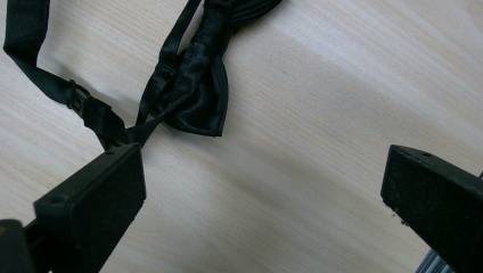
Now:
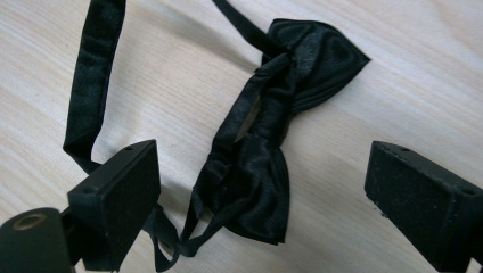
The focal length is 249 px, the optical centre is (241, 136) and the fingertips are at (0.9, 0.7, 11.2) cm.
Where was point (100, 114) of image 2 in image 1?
[44, 17]
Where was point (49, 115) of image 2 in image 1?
out of view
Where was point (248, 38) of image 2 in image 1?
out of view
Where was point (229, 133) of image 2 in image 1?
[174, 42]
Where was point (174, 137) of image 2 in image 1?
[124, 51]
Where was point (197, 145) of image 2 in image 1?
[146, 59]
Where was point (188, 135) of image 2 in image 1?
[137, 50]
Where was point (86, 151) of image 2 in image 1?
[30, 57]
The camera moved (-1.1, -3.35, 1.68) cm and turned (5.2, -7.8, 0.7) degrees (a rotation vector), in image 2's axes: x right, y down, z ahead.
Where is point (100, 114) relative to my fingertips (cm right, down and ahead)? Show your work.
Match in image 1: (44, 17)
Lens distortion: small
Corrected for the turn = (44, 17) rotated by (-5.2, 7.8, -0.7) degrees = (99, 55)
Disparity in y = 55 - 114 = -59 px
Pixels from centre = 55 - 136 = -81 px
Depth = (focal length * move down - pixels from centre * move ahead) / disparity = (249 * (-3.35) - (-81) * 1.68) / (-59) = (-834.15 - (-136.08)) / (-59) = -698.07 / (-59) = 11.8 cm
Right of the camera = (x - centre x) * depth / focal length = (100 - 241) * 11.8 / 249 = -6.7 cm
Down from the camera = (y - centre y) * depth / focal length = (114 - 136) * 11.8 / 249 = -1.0 cm
Offset = (right, down, depth) - fingertips = (-6.7, -1.0, 11.8) - (0.9, 0.7, 11.2) = (-7.6, -1.7, 0.6) cm
Would the fingertips close on that exact spot? no
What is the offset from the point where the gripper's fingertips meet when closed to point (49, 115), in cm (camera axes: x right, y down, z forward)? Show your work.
Match in image 1: out of view, so can't triangulate
Estimated depth: about 14.4 cm
Right of the camera = (x - centre x) * depth / focal length = (49 - 241) * 14.4 / 249 = -11.1 cm
Down from the camera = (y - centre y) * depth / focal length = (115 - 136) * 14.4 / 249 = -1.2 cm
Offset = (right, down, depth) - fingertips = (-11.1, -1.2, 14.4) - (0.9, 0.7, 11.2) = (-12.0, -1.9, 3.2) cm
Would the fingertips close on that exact spot? no
